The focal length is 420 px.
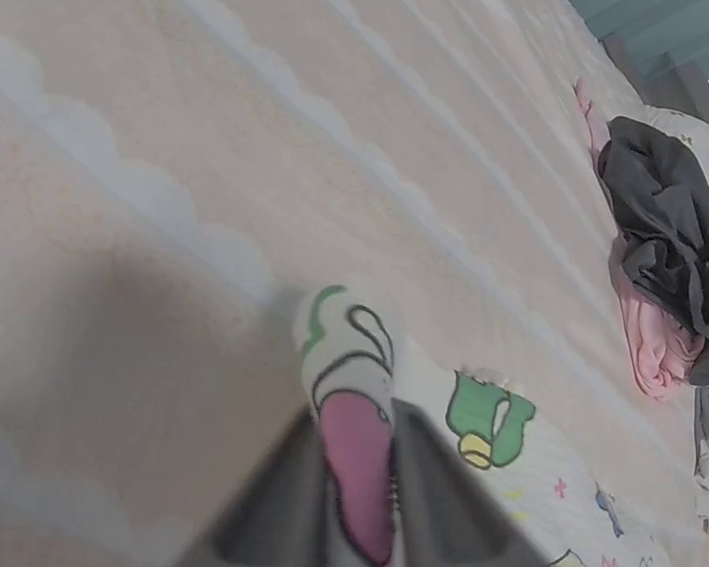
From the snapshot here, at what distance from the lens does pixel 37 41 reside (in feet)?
0.29

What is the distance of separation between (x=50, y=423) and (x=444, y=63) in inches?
10.75

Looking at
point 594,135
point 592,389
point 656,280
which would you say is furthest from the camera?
point 594,135

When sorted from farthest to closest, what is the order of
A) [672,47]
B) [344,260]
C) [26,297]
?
[672,47], [344,260], [26,297]

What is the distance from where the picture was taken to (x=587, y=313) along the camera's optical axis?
0.998 feet

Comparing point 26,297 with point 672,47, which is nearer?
point 26,297

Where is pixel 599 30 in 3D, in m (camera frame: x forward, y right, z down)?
(1.136, 0.866, -0.837)

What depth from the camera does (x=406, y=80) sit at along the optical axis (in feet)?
0.69

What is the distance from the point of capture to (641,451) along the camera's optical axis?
32.8 cm

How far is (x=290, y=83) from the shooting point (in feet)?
0.50

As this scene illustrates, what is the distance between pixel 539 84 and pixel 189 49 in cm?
37.0

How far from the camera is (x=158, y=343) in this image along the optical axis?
0.341 feet

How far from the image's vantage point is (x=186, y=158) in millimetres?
119

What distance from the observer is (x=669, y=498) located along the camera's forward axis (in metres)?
0.37

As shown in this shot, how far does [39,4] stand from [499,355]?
9.34 inches

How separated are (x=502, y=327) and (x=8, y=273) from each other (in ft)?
0.68

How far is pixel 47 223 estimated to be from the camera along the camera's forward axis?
8.9 centimetres

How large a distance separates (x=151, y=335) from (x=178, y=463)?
0.03 metres

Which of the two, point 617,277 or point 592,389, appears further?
point 617,277

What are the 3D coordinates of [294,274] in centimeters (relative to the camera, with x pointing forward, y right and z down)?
(13.7, -2.0, -0.3)

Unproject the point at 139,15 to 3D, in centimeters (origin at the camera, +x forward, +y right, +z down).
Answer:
(11.3, -7.5, -8.7)

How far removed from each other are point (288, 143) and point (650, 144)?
0.58m

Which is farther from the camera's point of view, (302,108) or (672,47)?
(672,47)
